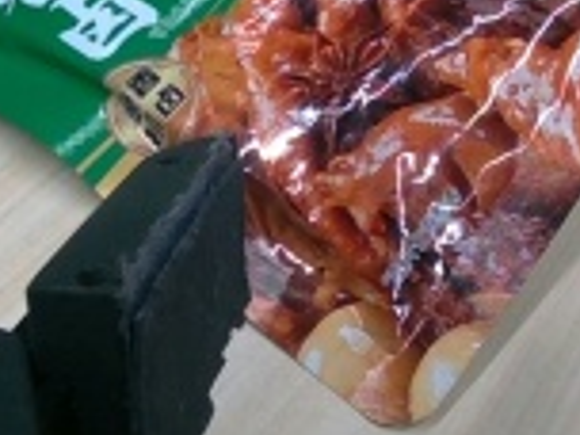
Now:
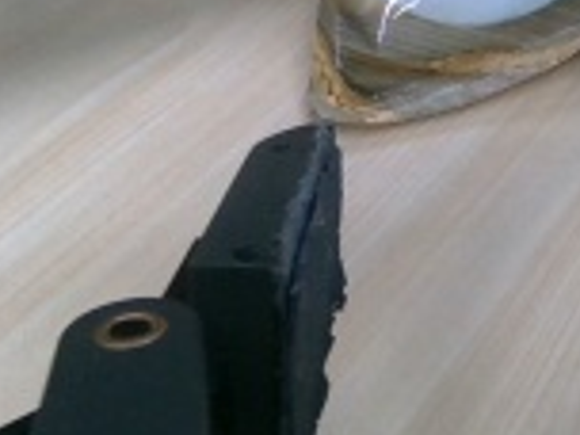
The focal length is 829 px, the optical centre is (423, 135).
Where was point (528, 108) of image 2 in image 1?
out of view
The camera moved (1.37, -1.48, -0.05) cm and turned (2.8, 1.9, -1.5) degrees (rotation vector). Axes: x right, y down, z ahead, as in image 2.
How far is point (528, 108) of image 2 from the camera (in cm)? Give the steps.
Match in image 1: out of view, so can't triangulate
Depth by eye ≈ 24.1 cm
